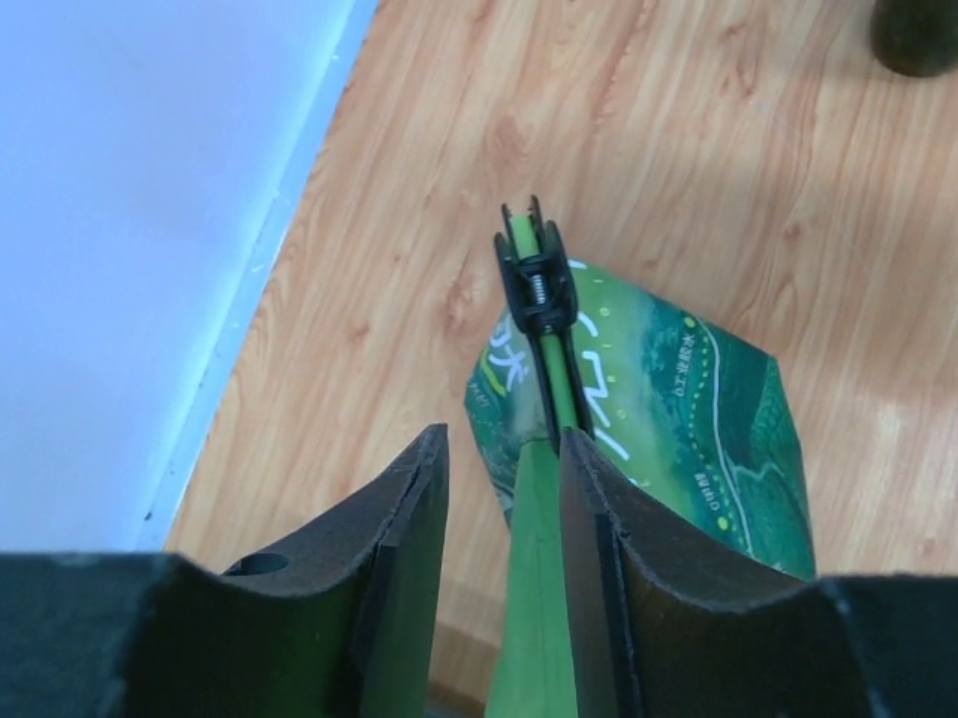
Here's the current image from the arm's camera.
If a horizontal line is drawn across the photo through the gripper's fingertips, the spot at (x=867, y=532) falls below it.
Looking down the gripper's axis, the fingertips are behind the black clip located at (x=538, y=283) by 6.8 centimeters.
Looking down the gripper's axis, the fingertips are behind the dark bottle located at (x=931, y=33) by 27.4 centimeters.
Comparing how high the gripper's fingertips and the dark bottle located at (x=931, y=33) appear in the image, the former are lower.
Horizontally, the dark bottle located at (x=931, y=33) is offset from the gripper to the right.
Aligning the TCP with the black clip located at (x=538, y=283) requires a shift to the right.
